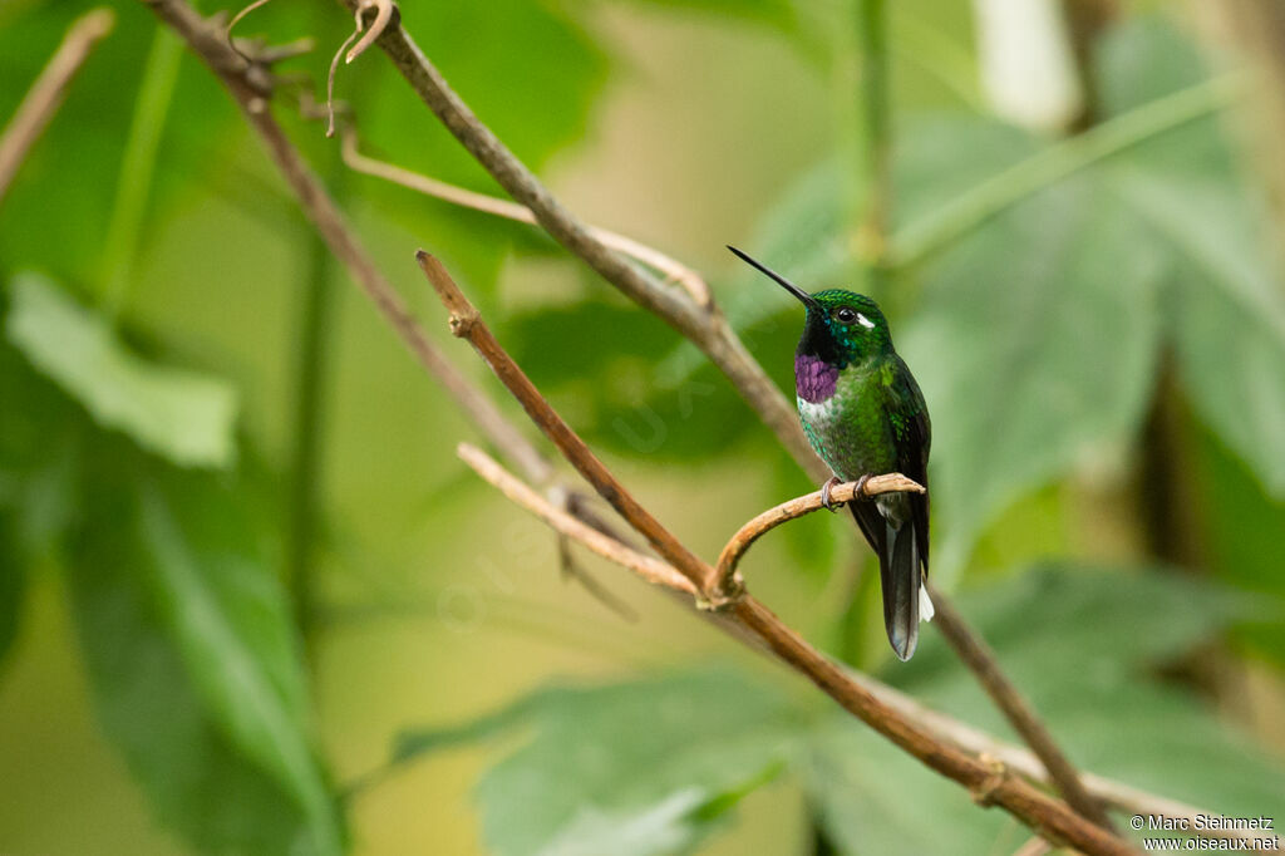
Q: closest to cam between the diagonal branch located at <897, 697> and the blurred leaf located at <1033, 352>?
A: diagonal branch
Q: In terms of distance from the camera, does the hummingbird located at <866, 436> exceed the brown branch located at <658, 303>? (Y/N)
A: N
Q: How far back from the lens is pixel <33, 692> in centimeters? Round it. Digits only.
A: 79
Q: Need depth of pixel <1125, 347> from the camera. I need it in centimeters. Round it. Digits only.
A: 59
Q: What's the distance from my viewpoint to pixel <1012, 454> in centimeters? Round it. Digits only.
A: 54
